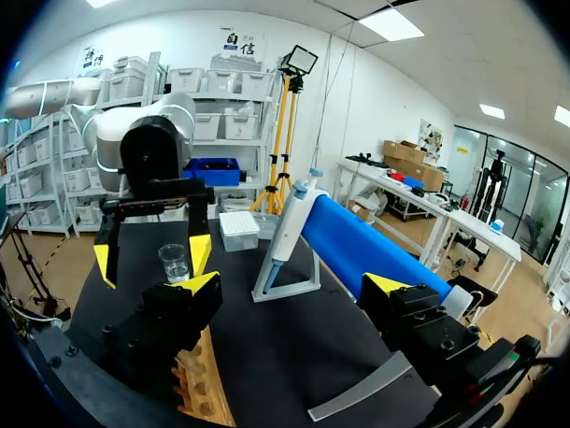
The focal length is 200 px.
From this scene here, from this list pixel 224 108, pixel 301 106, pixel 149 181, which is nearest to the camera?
pixel 149 181

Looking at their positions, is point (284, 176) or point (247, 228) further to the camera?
point (284, 176)

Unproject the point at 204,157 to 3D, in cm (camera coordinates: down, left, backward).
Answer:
(-64.6, 94.3, -208.7)

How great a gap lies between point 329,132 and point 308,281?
97.30 inches

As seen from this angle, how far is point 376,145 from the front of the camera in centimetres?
288.4

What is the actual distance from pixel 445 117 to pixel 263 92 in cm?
476.4

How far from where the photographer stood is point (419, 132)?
3.11 m

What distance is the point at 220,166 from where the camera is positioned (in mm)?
1990

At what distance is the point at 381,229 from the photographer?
2.46m

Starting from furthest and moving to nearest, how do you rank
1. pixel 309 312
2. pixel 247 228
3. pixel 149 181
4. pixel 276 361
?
pixel 247 228 → pixel 309 312 → pixel 276 361 → pixel 149 181

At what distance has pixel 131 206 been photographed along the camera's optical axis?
0.17 m

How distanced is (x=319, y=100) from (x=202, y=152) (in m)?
1.61

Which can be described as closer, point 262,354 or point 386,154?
point 262,354

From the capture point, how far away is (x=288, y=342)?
1.042ft

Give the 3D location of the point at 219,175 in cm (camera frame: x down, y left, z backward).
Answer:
(-33.8, 58.4, -165.3)

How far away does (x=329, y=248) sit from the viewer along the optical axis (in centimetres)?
23.5

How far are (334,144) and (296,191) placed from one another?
2.63m

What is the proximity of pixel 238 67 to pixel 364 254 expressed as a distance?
7.735ft

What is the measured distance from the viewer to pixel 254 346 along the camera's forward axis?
302mm

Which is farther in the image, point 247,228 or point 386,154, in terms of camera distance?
point 386,154

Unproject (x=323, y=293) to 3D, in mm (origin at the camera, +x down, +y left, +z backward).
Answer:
(195, -92, -445)

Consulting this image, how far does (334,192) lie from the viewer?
281.4 cm

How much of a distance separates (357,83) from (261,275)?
3.00 metres
